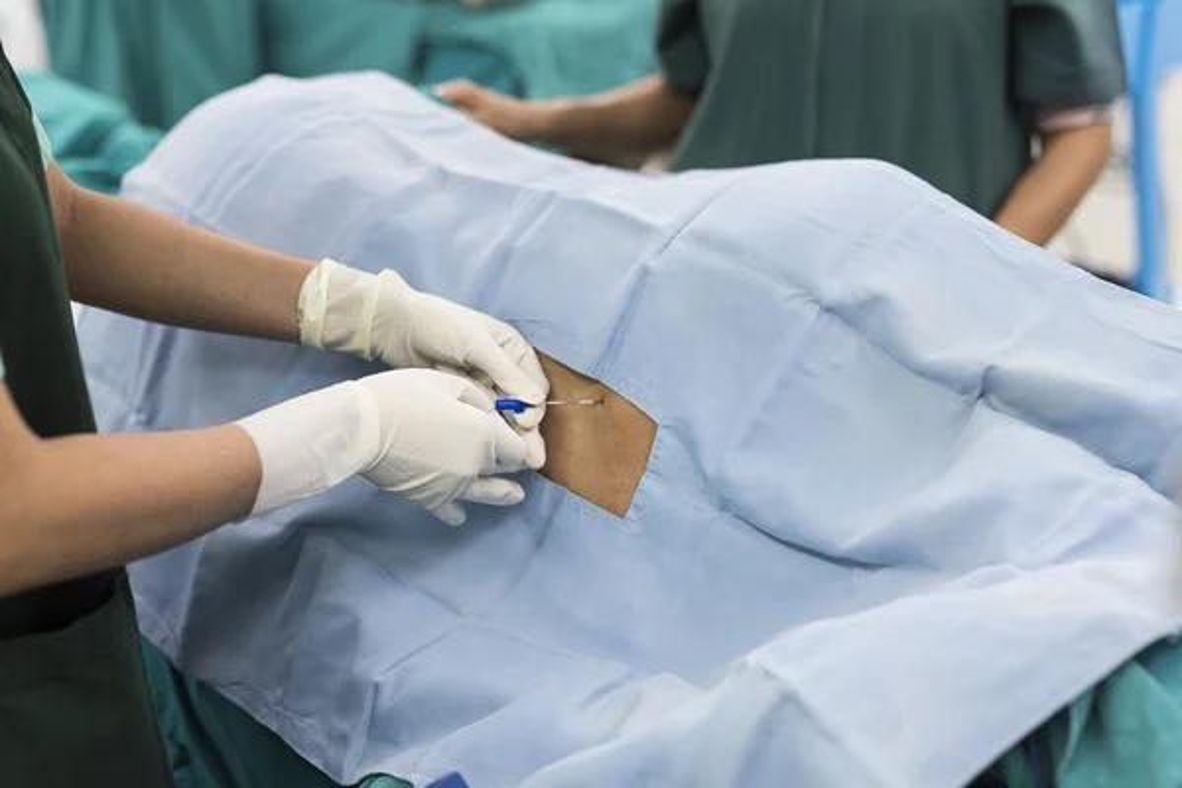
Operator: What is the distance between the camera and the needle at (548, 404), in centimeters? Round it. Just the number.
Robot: 133
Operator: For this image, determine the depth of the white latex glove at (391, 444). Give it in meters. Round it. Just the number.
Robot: 1.22
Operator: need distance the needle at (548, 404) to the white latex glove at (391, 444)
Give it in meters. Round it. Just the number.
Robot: 0.15
